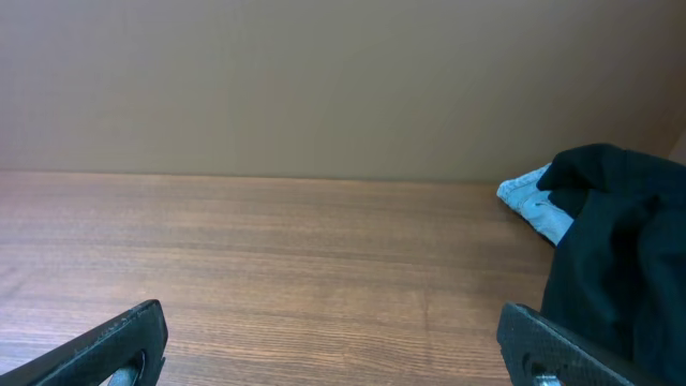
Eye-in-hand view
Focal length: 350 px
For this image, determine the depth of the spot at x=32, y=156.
25.8 inches
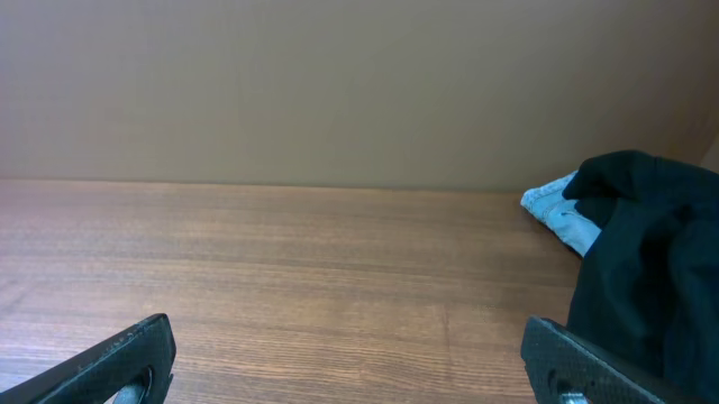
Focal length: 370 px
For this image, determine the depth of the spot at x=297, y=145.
23.9 inches
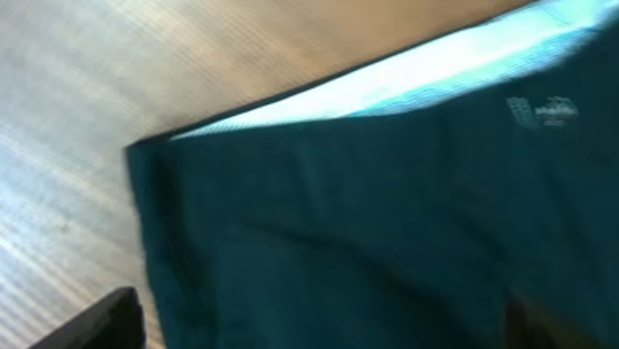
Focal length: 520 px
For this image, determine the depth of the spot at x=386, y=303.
11.5 inches
